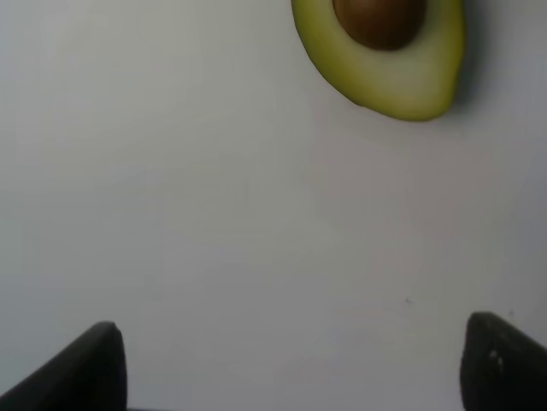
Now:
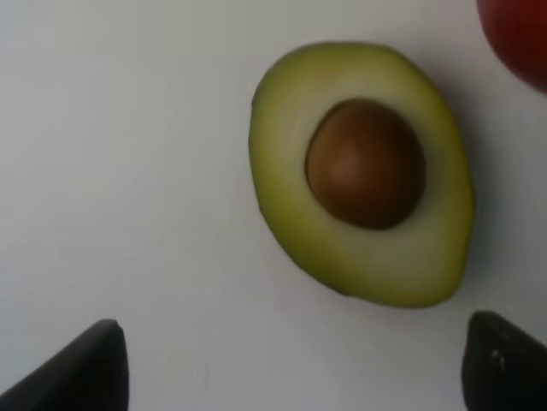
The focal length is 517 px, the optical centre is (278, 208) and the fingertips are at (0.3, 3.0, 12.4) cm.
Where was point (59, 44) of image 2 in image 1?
out of view
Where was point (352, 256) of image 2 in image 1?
[365, 73]
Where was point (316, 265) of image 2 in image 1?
[337, 80]
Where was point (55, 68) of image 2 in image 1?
out of view
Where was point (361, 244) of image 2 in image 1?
[372, 63]
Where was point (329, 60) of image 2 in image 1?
out of view
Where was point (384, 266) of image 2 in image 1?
[390, 83]
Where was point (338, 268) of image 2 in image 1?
[354, 82]
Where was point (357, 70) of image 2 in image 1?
out of view
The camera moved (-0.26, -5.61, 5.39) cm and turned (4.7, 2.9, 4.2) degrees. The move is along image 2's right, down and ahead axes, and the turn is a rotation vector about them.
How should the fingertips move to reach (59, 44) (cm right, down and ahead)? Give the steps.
In image 1: out of view, so can't triangulate
Estimated depth ≈ 20.3 cm
Right of the camera = (x - centre x) * depth / focal length = (59 - 278) * 20.3 / 517 = -8.6 cm
Down from the camera = (y - centre y) * depth / focal length = (44 - 208) * 20.3 / 517 = -6.4 cm
Offset = (right, down, depth) - fingertips = (-8.6, -6.4, 20.3) - (0.3, 3.0, 12.4) = (-8.9, -9.4, 7.9) cm
If I closed now, would that point be between the fingertips? no
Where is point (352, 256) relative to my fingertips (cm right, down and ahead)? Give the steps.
In image 1: (365, 73)
Lens distortion: small
Corrected for the turn = (365, 73) rotated by (-4.7, -2.9, -4.2) degrees = (329, 113)
Disparity in y = 113 - 256 = -143 px
Pixels from centre = 113 - 208 = -95 px
Depth = (focal length * move down - pixels from centre * move ahead) / disparity = (517 * (-5.61) - (-95) * 5.39) / (-143) = (-2900.37 - (-512.05)) / (-143) = -2388.32 / (-143) = 16.7 cm
Right of the camera = (x - centre x) * depth / focal length = (352 - 278) * 16.7 / 517 = 2.4 cm
Down from the camera = (y - centre y) * depth / focal length = (256 - 208) * 16.7 / 517 = 1.6 cm
Offset = (right, down, depth) - fingertips = (2.4, 1.6, 16.7) - (0.3, 3.0, 12.4) = (2.1, -1.4, 4.3) cm
If I closed now, would that point be between the fingertips? no
